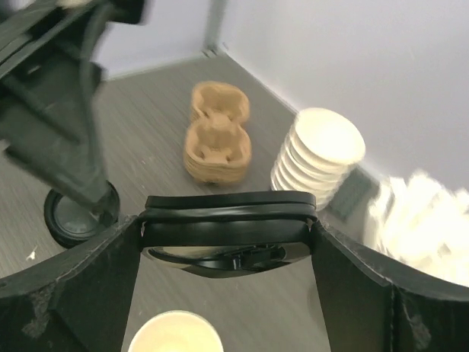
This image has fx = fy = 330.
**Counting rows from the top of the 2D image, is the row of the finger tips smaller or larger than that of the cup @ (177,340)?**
smaller

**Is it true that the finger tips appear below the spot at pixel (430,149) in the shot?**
yes

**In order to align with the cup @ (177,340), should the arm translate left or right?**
left

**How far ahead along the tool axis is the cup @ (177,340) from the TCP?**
approx. 1.2 cm

